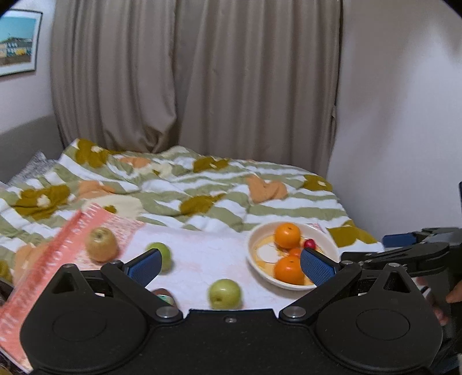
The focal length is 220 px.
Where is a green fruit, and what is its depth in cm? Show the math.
Pixel: (225, 293)
Endpoints: (207, 294), (242, 294)
Size in the image = 242 − 207 = 35 px
Actual size ≈ 5.3 cm
Depth = focal length × actual size ÷ size in the image = 220 × 5.3 ÷ 35 = 33.3 cm
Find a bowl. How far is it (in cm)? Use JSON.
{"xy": [254, 244], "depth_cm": 45.4}
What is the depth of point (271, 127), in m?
1.451
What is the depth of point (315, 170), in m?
1.552
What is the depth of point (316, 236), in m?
0.468
